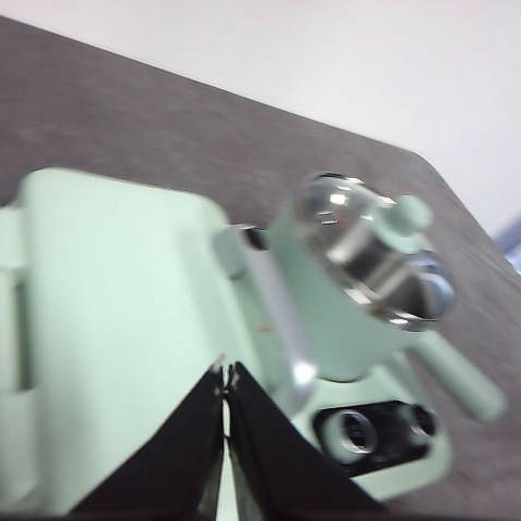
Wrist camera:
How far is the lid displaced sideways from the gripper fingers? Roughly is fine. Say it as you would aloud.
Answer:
Right eleven centimetres
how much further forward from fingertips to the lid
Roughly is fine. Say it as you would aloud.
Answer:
Twenty-five centimetres
